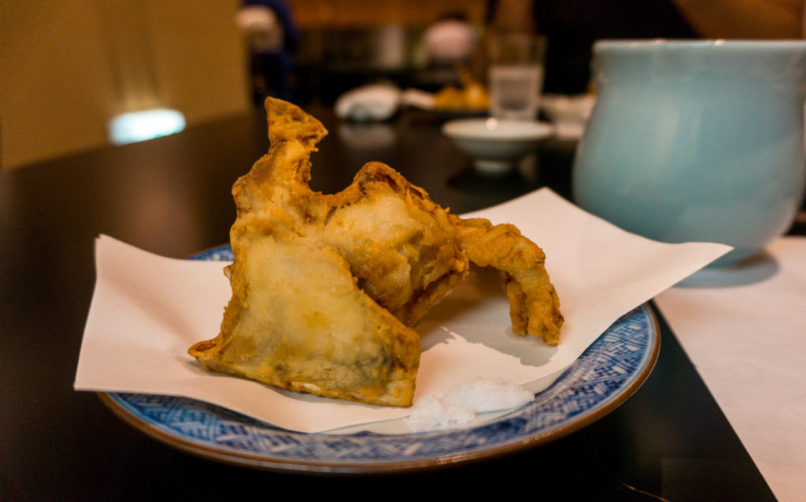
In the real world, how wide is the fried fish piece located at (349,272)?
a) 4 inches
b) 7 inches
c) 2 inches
a) 4 inches
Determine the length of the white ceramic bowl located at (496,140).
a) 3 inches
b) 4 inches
a) 3 inches
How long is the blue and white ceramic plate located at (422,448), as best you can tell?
5 inches
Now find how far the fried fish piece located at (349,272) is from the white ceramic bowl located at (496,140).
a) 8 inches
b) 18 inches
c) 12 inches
c) 12 inches
